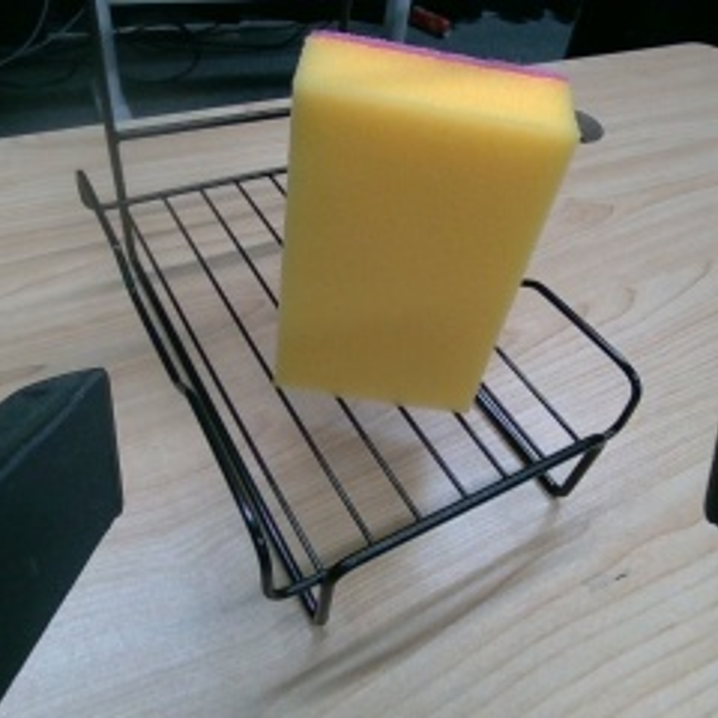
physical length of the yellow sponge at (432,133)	0.11 m.
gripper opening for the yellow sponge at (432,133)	0.07 m.
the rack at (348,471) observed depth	0.25 m.
